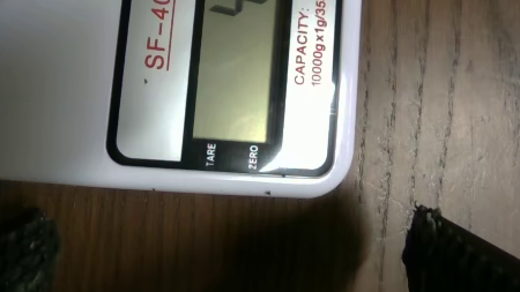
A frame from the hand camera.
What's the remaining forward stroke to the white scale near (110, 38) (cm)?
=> about 1.6 cm
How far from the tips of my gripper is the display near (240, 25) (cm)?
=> about 5.3 cm
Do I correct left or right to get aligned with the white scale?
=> left
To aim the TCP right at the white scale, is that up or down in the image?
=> up
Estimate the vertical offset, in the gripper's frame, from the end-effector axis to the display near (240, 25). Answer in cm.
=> 4.7 cm up
